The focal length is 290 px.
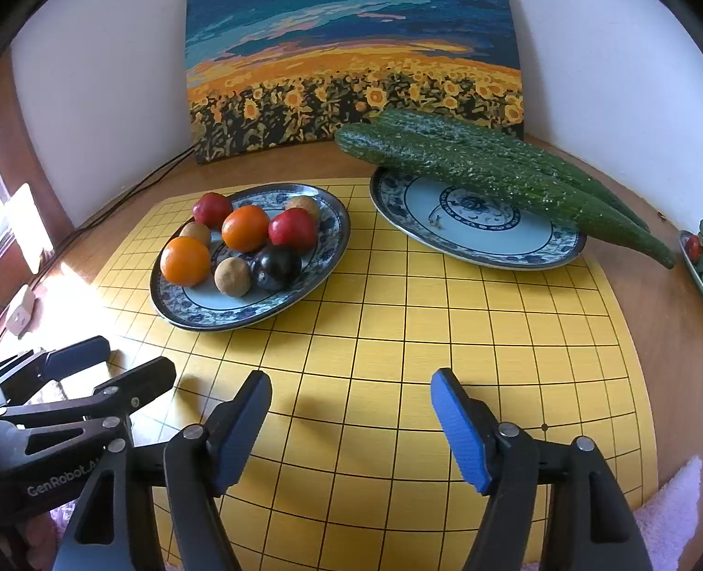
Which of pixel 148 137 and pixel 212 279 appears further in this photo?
pixel 148 137

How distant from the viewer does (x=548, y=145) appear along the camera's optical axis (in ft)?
1.130

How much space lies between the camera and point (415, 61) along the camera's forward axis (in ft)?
0.945

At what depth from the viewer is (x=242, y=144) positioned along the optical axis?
35.4cm

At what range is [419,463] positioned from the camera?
0.323 ft

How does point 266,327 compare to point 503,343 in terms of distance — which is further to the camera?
point 266,327

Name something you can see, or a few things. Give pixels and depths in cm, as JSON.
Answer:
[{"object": "sunflower painting", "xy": [351, 71], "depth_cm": 30.1}, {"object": "blue-patterned plate", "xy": [203, 313], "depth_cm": 15.5}, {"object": "dark plum", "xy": [275, 267], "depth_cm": 14.6}]

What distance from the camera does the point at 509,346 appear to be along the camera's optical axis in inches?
5.08

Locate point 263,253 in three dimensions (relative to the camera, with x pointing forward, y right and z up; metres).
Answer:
(0.149, -0.047, 0.017)

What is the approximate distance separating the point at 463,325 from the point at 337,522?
0.372ft

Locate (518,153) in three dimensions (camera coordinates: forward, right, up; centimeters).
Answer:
(18.0, 13.1, 10.6)

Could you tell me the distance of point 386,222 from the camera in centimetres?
20.6

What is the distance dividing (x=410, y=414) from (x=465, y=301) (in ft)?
0.236

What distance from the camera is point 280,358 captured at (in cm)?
13.8

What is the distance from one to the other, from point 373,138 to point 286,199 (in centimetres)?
8.7

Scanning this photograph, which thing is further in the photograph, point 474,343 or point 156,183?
point 156,183

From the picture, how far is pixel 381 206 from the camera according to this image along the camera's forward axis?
0.187m

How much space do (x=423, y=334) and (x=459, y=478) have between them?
0.073 meters
